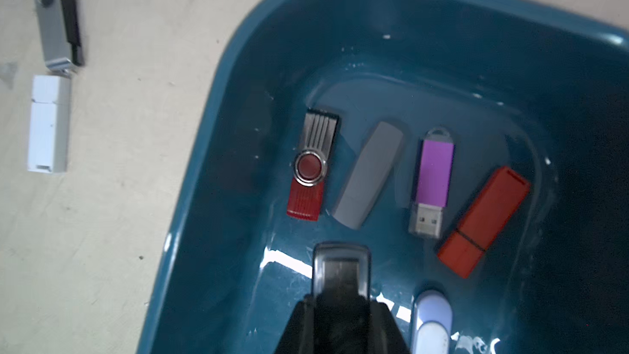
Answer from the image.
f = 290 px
<question>Could you tell me how long the dark red usb flash drive near column 505, row 191 is in the real world? Report lengths in m. Tell me briefly.</question>
<answer>Around 0.056 m, longest side.</answer>
<question>Before the grasp: does the dark red usb flash drive near column 505, row 191 fit within a 0.03 m grip aperture?</question>
<answer>Yes.</answer>
